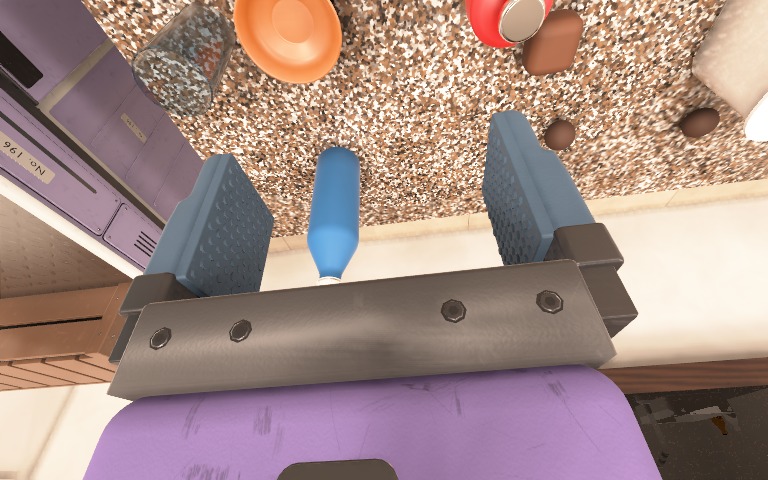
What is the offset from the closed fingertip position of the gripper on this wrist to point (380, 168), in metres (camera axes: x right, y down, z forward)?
(0.001, -0.098, 0.440)

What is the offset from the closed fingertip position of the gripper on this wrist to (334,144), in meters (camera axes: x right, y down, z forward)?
(-0.072, -0.127, 0.397)

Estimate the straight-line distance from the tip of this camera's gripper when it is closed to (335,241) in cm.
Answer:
30.2

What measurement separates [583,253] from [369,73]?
43.2cm

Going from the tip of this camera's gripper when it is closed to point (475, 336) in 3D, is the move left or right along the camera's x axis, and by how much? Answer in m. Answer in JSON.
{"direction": "right", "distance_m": 0.023}

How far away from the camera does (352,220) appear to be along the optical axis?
452mm

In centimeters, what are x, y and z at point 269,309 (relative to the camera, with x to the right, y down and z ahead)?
(-2.4, 1.5, 6.9)

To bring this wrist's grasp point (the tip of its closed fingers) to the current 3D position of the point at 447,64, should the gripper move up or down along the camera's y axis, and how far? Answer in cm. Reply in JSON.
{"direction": "up", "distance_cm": 20.3}

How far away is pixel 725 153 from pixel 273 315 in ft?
2.646

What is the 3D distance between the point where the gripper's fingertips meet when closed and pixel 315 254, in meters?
0.314

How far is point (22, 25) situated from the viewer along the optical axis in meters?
0.521

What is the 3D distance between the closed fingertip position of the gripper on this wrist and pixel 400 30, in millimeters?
351

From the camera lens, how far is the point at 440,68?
434 millimetres

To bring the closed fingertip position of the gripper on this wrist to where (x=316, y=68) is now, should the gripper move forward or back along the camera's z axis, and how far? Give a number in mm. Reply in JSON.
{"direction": "forward", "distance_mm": 274}

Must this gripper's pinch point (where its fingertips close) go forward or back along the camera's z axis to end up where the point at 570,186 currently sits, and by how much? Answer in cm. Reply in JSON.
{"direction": "back", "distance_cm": 4.4}

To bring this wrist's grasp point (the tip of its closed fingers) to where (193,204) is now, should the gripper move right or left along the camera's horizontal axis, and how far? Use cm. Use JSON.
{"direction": "left", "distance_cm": 5.3}

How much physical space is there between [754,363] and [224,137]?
2039mm

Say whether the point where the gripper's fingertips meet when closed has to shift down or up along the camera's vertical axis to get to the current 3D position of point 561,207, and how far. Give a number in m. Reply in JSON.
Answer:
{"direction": "down", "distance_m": 0.018}

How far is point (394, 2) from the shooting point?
0.372m

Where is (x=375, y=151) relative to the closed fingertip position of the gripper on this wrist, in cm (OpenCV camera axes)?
(-0.7, -11.9, 41.1)
